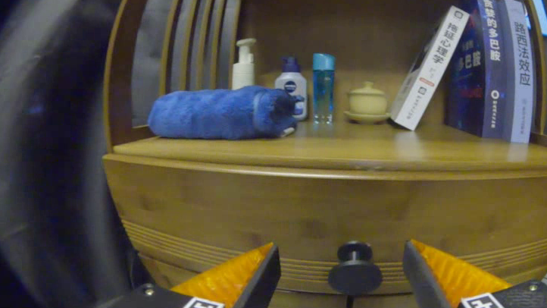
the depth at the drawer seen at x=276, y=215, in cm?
18.3 centimetres
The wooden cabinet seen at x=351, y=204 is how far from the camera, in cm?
16.5 centimetres
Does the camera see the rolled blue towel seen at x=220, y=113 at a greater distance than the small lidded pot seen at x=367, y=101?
Nope
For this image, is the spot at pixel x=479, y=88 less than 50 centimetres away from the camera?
Yep
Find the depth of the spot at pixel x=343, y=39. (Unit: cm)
45.4 centimetres
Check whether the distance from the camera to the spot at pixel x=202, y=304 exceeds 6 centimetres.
Yep
